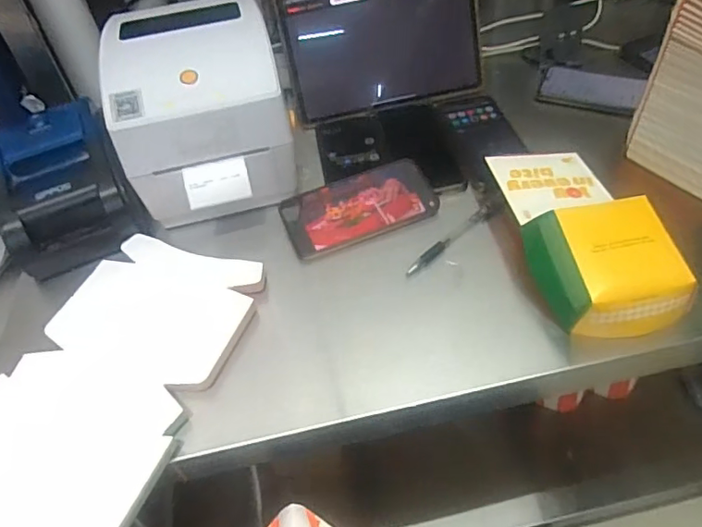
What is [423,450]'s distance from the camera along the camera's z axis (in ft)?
3.64

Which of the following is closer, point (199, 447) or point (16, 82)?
point (199, 447)

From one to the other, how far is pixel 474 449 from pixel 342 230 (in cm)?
73.7

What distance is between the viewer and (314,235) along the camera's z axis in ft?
1.85

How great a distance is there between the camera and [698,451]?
3.396ft

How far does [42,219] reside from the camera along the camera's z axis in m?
0.55

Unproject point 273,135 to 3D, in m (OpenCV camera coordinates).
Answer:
(-0.078, -0.128, 0.541)

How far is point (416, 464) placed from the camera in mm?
1105

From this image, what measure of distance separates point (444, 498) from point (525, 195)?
0.79 meters

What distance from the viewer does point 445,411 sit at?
458 mm

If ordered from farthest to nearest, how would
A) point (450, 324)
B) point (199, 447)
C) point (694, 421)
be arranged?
point (694, 421) > point (450, 324) > point (199, 447)

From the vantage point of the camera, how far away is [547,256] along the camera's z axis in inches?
18.66

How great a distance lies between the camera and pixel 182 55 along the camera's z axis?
53.8cm

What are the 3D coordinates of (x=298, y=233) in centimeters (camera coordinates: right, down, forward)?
(-5.5, -3.2, 56.9)

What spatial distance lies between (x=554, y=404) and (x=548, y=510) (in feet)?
0.68

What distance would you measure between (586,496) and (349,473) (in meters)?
0.47

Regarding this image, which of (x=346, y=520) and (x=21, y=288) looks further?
(x=346, y=520)

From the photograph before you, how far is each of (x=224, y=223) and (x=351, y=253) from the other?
19.5 centimetres

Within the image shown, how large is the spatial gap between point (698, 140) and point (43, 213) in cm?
65.6

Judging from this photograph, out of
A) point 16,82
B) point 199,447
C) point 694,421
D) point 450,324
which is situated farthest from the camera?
point 694,421

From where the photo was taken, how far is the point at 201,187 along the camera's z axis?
1.782 feet

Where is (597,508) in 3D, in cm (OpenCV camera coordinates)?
(48.2, 47.8, 107.7)

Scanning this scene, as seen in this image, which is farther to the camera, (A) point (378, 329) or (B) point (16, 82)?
(B) point (16, 82)
